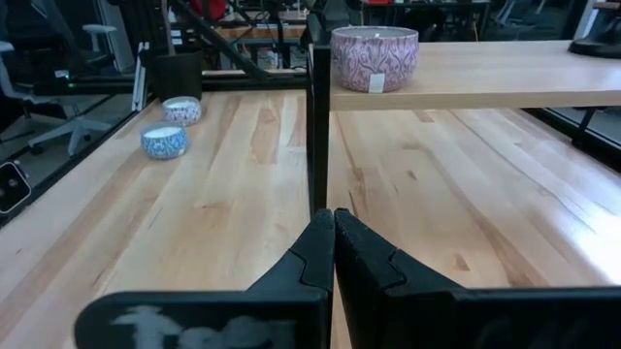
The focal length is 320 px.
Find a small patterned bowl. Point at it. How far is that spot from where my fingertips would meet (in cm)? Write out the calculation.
Where the fingertips would meet: at (339, 226), depth: about 10.9 cm
Small patterned bowl: at (162, 136), depth: about 43.0 cm
Ahead = object depth - fingertip depth = 43.0 - 10.9 = 32.1 cm
Right of the fingertips: about -20.9 cm
Down from the fingertips: about -6.9 cm
Straight-line distance = sqrt(ahead^2 + right^2 + down^2) = sqrt(32.1^2 + (-20.9)^2 + (-6.9)^2) = 38.9 cm
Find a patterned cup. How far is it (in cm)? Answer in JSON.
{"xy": [374, 49], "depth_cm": 19.6}
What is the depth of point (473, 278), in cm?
26.2
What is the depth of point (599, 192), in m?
0.36
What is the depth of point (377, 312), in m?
0.07
